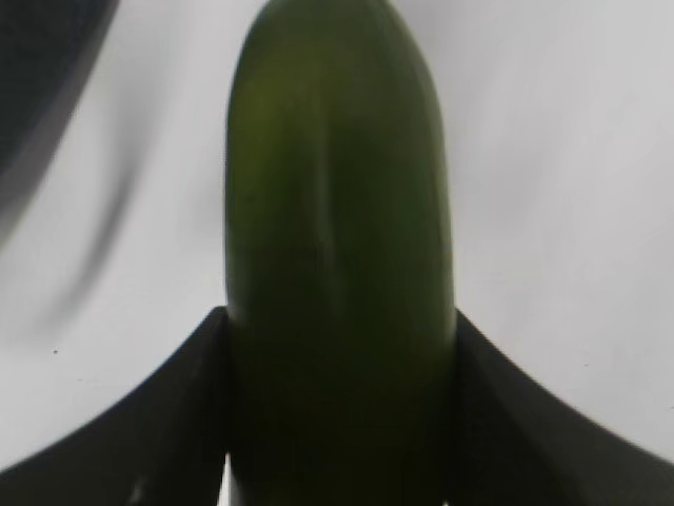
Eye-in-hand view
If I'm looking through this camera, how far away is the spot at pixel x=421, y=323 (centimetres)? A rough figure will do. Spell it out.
Ten centimetres.
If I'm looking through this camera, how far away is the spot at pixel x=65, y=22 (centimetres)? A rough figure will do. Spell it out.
Twenty centimetres.
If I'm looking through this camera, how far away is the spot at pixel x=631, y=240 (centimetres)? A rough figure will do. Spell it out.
Twenty-four centimetres.
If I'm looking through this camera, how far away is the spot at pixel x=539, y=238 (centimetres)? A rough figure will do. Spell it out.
Twenty-four centimetres.
